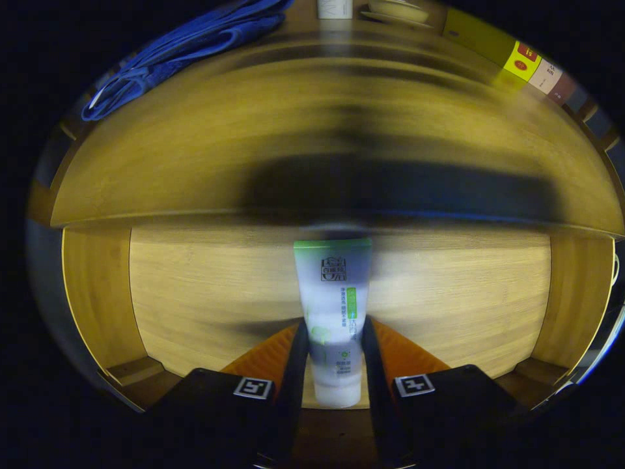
Is pixel (208, 331) set back farther from the camera than pixel (340, 324)? Format: JSON -> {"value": true}
depth from camera for pixel (268, 352)
Give it in centimetres. Format: JSON -> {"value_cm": 9.8}
What distance is there between pixel (337, 310) and pixel (469, 255)? Give it in centimetres. Format: JSON -> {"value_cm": 10.0}
nearer the camera? pixel (337, 310) or pixel (265, 374)
Format: JSON -> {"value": "pixel (265, 374)"}
Measure the straight-line distance from pixel (265, 374) to pixel (472, 259). Give it in centimetres. Format: JSON -> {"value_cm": 15.1}
Between pixel (268, 352) and pixel (340, 324), how far is it? Give it in centimetres. Format: JSON -> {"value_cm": 4.6}
